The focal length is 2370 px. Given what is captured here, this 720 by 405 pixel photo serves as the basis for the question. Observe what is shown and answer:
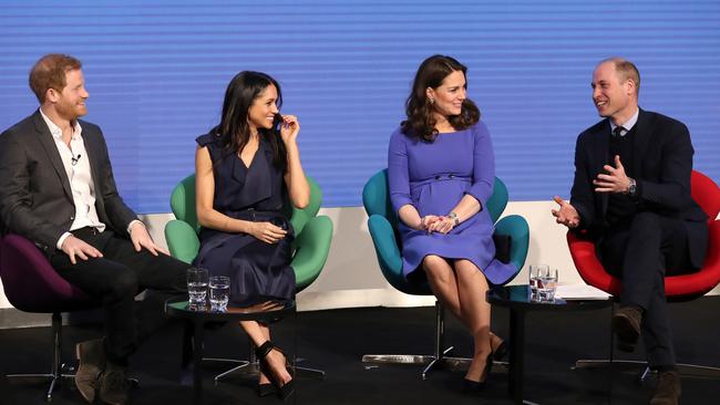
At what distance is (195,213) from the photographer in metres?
11.1

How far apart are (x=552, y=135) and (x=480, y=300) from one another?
4106 mm

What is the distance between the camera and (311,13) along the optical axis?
13039 millimetres

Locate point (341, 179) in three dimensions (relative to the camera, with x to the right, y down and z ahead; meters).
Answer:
(-0.10, -0.13, 13.39)

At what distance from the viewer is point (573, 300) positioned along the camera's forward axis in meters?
8.70

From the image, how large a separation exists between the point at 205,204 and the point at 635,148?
6.24 ft

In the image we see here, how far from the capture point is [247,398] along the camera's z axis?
9.60m

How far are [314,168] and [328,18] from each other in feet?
2.79

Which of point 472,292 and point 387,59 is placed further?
point 387,59

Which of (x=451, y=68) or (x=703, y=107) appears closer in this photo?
(x=451, y=68)

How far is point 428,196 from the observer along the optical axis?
1075 centimetres

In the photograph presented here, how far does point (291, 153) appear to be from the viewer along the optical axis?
10625 millimetres

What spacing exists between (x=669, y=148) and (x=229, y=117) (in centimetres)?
195

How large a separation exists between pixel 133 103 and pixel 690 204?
343 cm

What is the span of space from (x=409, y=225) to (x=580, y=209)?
77 cm

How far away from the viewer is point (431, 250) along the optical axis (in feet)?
33.3

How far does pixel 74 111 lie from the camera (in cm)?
989

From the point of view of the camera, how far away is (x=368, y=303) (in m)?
13.8

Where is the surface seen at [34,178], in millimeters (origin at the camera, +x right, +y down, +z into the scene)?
(-1340, -98, 9766)

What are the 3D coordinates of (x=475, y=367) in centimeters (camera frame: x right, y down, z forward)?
(48, 69, 987)

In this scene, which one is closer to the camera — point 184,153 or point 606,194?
point 606,194
